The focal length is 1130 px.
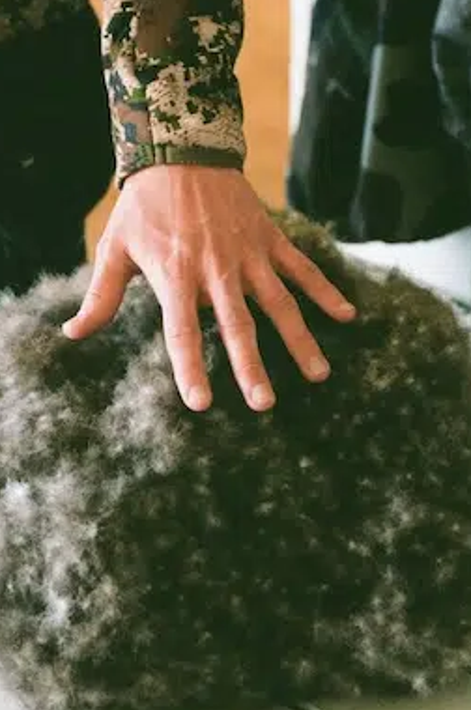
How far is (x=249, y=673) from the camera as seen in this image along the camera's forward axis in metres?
0.66

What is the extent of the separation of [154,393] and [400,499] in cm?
15

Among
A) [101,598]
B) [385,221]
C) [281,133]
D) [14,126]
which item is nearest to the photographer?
[101,598]

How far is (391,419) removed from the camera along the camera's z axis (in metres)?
0.65

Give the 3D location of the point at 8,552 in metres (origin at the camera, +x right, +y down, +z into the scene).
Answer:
(-0.13, 0.11, 0.64)

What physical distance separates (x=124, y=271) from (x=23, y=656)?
22 cm

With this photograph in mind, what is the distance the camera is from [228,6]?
68 centimetres

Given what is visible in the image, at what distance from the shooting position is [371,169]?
1.02m

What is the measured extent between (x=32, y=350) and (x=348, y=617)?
9.4 inches

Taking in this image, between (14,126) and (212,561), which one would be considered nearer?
(212,561)

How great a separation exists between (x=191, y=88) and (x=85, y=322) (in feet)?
0.50

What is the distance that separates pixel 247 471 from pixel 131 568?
0.27 feet

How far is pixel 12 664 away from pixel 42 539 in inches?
3.1

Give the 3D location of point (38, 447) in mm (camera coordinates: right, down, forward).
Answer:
(-110, 51, 635)

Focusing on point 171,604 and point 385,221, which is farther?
point 385,221

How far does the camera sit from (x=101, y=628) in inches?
24.3

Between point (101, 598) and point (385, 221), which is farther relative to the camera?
point (385, 221)

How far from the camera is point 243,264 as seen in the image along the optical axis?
64cm

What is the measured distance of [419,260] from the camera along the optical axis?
125 centimetres

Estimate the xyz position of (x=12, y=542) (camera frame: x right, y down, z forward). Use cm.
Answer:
(-12, 10, 63)

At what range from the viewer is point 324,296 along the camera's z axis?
66 cm

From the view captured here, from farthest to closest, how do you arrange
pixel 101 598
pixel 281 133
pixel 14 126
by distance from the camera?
1. pixel 281 133
2. pixel 14 126
3. pixel 101 598

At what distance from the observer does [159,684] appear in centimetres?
64
